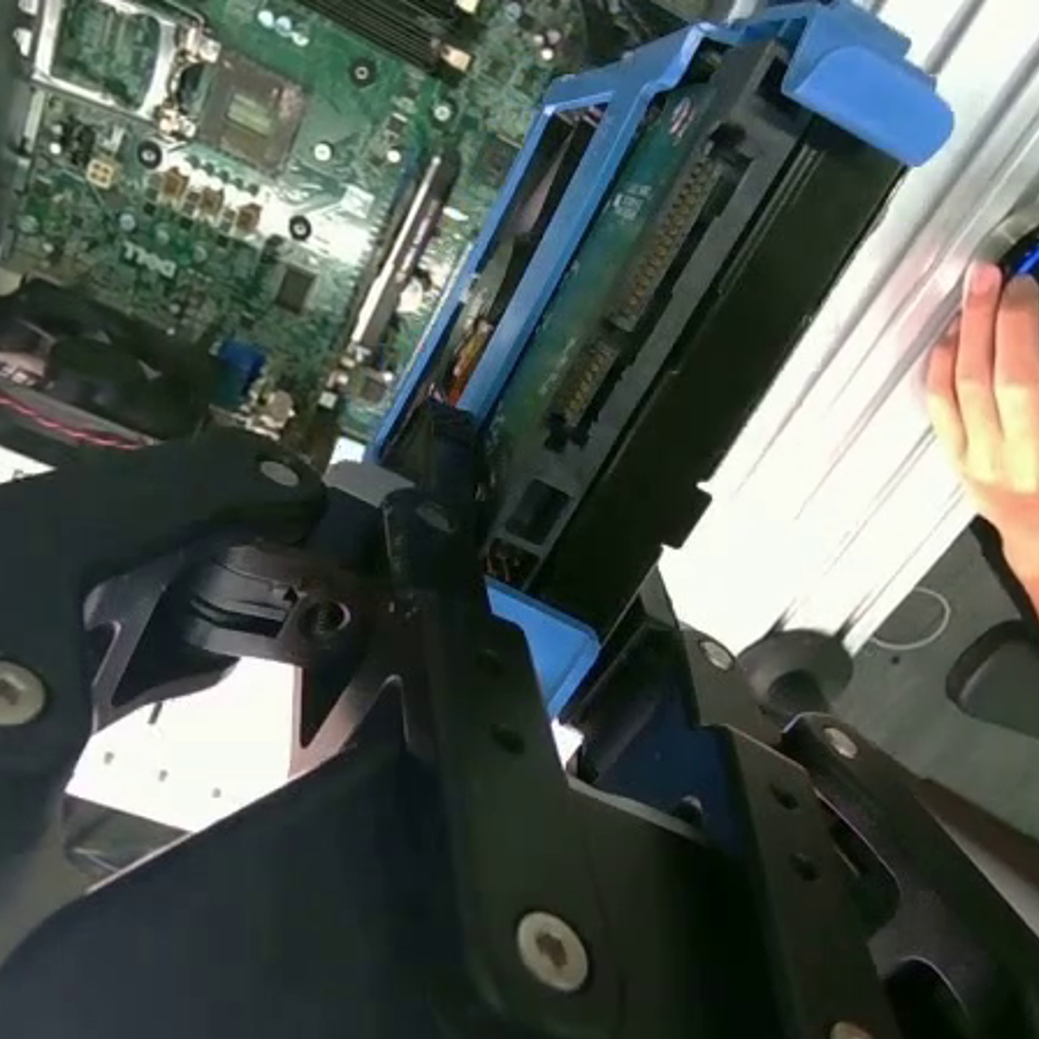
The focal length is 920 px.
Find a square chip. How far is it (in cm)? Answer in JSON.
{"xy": [253, 105], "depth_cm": 40.7}
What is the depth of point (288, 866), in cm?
7.0
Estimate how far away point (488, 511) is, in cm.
13.2
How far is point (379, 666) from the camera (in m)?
0.100
